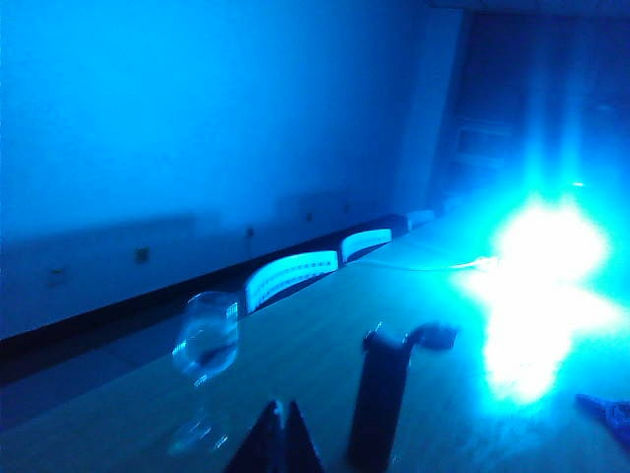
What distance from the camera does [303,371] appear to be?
902mm

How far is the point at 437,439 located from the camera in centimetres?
74.0

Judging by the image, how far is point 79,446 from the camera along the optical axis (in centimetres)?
64.2

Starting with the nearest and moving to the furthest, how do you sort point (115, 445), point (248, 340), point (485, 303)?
point (115, 445) → point (248, 340) → point (485, 303)

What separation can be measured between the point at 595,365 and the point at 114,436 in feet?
3.371

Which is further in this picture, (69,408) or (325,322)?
(325,322)

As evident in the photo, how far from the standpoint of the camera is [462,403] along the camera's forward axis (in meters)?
0.851

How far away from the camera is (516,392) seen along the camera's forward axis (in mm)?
906

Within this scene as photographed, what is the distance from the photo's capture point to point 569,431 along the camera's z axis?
0.798 metres

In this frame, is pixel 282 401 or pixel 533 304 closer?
pixel 282 401

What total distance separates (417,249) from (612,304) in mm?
723

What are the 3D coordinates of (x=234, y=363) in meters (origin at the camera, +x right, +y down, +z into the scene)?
(-0.174, 0.259, 0.909)

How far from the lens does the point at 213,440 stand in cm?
68.5

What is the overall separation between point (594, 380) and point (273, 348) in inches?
27.78

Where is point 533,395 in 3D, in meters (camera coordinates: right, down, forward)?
(0.427, 0.322, 0.904)

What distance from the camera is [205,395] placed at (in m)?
0.791

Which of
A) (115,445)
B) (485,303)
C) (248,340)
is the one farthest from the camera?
(485,303)

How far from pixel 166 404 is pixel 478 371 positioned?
0.638 m

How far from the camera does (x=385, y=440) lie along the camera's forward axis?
63.9 centimetres

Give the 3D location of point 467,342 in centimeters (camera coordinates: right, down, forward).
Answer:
(36.1, 26.4, 110.7)

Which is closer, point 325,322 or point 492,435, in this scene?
point 492,435

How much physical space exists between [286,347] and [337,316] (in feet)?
0.733

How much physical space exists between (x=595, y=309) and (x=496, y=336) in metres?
0.487
